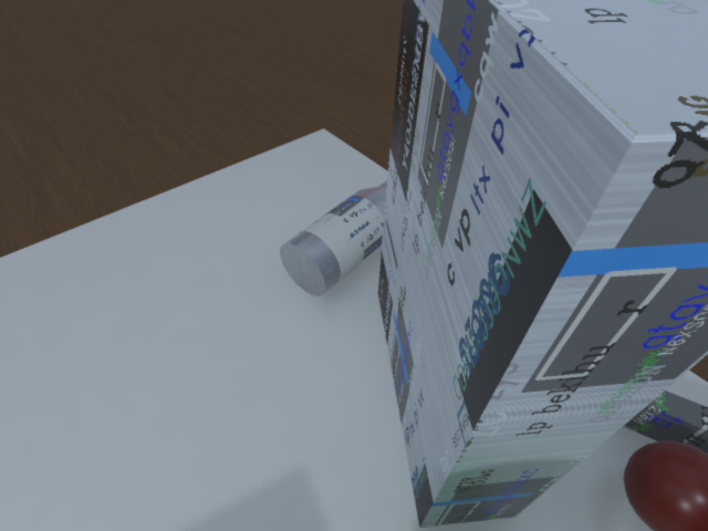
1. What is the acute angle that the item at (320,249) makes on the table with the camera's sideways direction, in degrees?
50°
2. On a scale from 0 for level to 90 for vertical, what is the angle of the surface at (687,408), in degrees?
0°
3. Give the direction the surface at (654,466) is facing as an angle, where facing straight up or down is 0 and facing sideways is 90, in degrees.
51°
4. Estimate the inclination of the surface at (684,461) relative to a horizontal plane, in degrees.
23°
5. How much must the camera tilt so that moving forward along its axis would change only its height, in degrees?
43°
